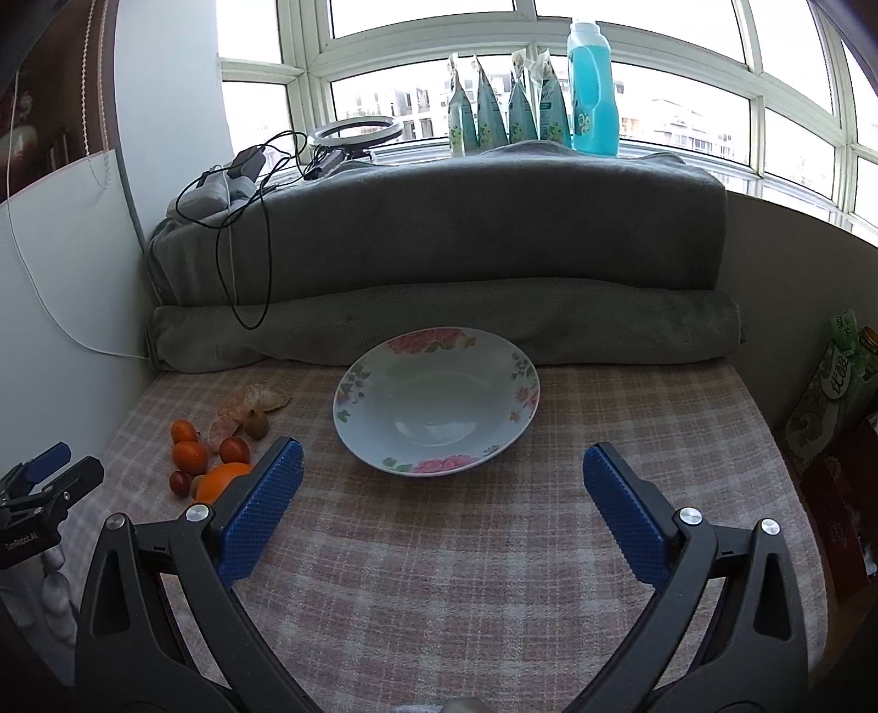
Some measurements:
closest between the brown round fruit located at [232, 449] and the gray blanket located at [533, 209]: the brown round fruit
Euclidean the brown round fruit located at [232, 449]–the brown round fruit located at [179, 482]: 3.0 inches
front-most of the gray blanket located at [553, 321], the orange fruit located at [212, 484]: the orange fruit
